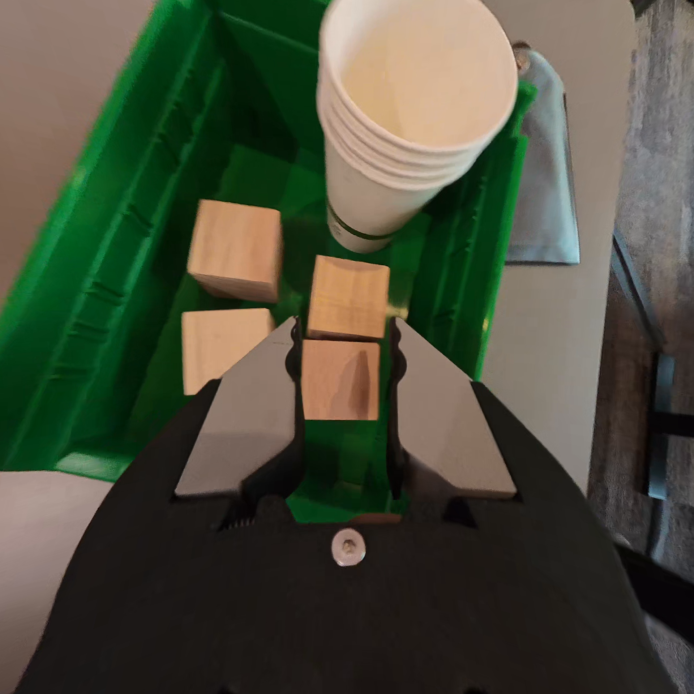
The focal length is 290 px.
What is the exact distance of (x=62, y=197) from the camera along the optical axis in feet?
0.43

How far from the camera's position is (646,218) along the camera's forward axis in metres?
1.25

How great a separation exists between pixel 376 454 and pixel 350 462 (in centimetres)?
2.2

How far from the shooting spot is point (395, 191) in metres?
0.15

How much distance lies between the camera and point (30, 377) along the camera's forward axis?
136 mm

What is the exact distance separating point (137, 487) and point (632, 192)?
6.159ft

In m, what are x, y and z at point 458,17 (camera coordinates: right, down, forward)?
(0.053, -0.156, 0.138)

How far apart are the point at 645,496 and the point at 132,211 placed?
1.71 metres

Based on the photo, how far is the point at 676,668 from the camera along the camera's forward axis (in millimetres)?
1069

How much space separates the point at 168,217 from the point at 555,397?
345 mm

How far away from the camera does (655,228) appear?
125.1 centimetres

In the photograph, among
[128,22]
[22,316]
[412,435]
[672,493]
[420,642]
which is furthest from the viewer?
[672,493]

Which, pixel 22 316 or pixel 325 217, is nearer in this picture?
pixel 22 316

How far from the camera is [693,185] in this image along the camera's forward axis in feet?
4.30

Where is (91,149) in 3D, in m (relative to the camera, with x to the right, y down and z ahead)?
(-0.118, -0.092, 0.135)

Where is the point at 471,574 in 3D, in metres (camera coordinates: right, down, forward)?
(0.020, 0.036, 0.047)

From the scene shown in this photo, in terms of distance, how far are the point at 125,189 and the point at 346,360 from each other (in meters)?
0.16

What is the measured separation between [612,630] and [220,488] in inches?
2.79

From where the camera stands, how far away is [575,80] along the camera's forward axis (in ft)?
1.04

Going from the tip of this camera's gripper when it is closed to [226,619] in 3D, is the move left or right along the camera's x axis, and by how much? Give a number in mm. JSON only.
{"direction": "left", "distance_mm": 17}

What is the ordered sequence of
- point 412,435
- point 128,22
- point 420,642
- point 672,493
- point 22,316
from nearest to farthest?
point 420,642 < point 412,435 < point 22,316 < point 128,22 < point 672,493

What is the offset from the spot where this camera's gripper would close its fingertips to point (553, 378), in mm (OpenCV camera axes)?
(192, 43, 118)

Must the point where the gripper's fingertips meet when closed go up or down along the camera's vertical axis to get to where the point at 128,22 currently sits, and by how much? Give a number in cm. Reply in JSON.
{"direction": "up", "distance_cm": 26.4}

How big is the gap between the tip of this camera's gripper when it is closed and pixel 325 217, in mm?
142

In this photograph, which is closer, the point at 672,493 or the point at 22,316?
the point at 22,316

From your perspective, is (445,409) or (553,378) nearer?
(445,409)

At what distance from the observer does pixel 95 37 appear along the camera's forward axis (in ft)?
0.80
